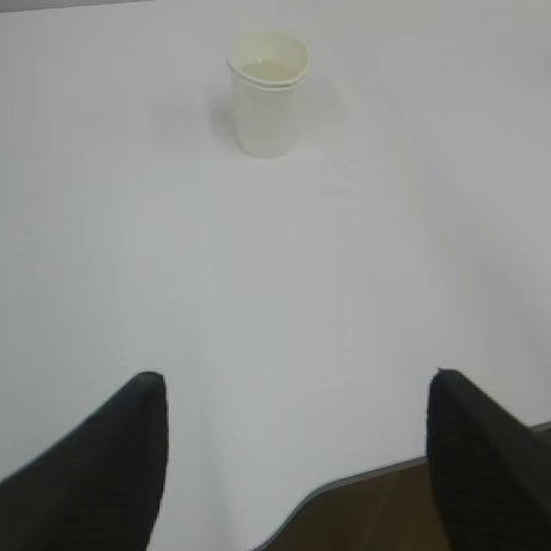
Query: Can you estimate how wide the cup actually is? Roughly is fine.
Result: 0.05 m.
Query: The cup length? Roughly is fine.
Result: 0.10 m.
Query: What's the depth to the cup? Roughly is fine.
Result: 0.48 m.
